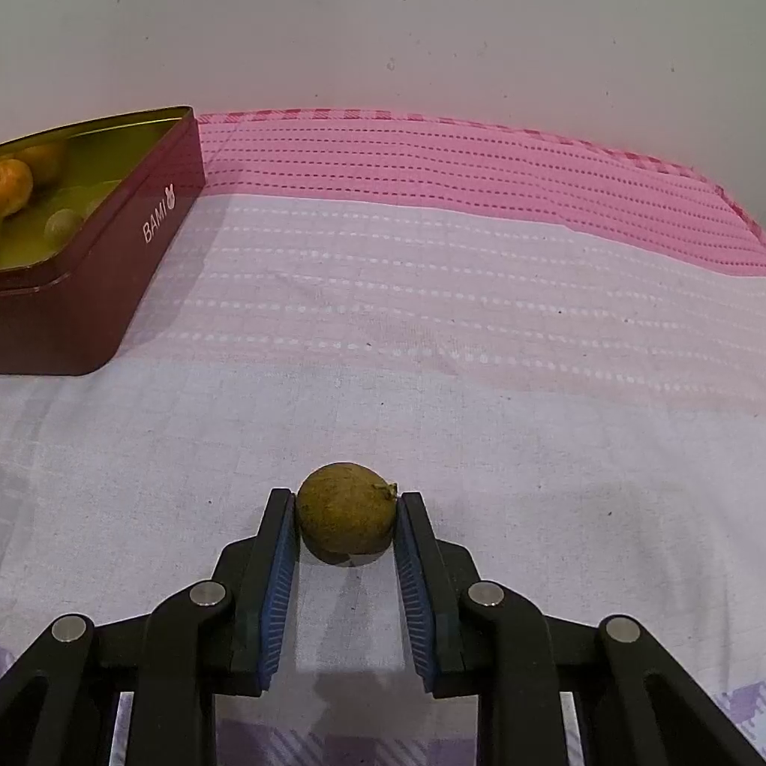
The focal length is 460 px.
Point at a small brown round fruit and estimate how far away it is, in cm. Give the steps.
Location: (345, 504)
Opposite edges: (296, 508), (395, 508)
Size in pixels = 395 - 296 = 99 px
Real size ≈ 2.5 cm
Distance = focal length · real size / size in pixels = 460 · 2.5 / 99 = 11.6 cm
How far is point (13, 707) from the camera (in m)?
0.04
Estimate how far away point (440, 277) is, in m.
0.20
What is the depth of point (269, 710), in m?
0.09
